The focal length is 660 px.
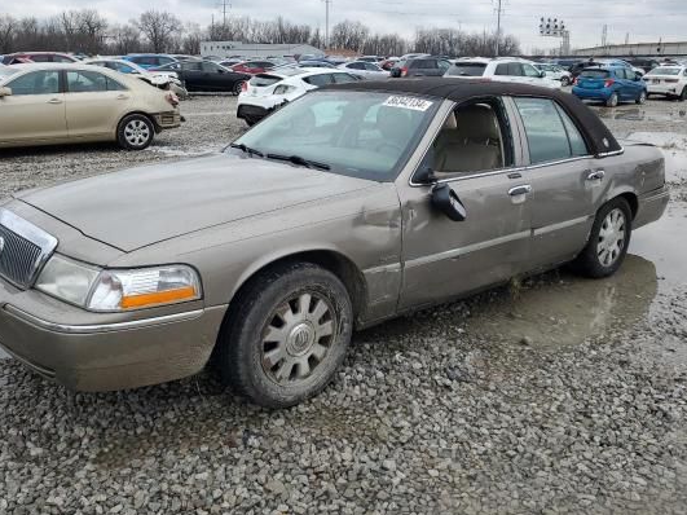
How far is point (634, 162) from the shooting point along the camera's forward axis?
17.3 feet

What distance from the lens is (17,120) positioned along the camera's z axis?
1015 centimetres

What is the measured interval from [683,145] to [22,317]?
14.0 meters

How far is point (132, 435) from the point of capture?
305cm

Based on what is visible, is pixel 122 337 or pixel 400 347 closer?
pixel 122 337

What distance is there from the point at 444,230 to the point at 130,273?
179cm

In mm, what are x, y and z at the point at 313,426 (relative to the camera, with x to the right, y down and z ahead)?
(-142, 807, 3169)

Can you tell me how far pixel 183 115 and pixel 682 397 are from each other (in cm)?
1636

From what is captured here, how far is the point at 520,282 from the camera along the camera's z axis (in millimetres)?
4932

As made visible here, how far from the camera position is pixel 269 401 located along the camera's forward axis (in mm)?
3166

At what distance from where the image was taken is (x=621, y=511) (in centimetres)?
264

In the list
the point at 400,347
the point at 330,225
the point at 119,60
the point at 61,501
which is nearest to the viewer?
the point at 61,501

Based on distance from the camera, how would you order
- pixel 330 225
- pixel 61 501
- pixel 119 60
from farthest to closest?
pixel 119 60
pixel 330 225
pixel 61 501

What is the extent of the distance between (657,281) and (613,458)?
2.86 m

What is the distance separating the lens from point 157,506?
8.52 ft

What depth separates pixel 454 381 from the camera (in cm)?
362

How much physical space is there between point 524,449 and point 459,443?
11.5 inches

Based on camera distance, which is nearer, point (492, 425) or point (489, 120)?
point (492, 425)

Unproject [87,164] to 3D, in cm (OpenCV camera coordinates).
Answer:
(-387, -140, 992)

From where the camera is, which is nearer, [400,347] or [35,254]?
[35,254]

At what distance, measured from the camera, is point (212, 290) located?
2.83 meters

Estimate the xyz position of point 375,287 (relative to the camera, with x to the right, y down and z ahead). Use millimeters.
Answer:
(170, 159, 3466)

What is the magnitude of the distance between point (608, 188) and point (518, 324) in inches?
55.9
